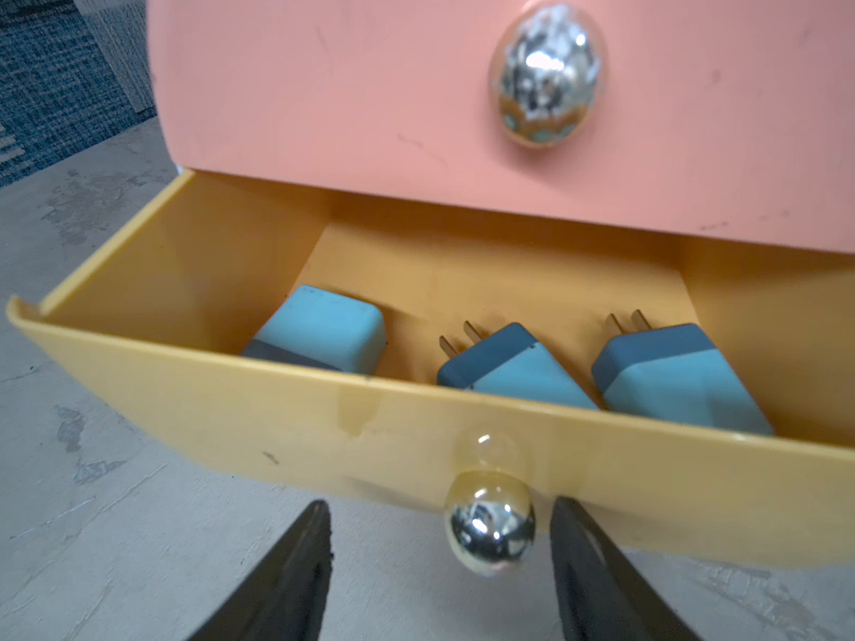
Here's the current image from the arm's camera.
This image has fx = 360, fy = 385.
<question>If the bottom drawer at pixel <835, 332> had to be moved to sit on the centre marker, should it go left or right? Format: JSON</question>
<answer>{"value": "left"}</answer>
<question>To move the blue plug at pixel <682, 366> toward the middle of the image, do I slide it right or left? Format: JSON</question>
<answer>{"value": "left"}</answer>
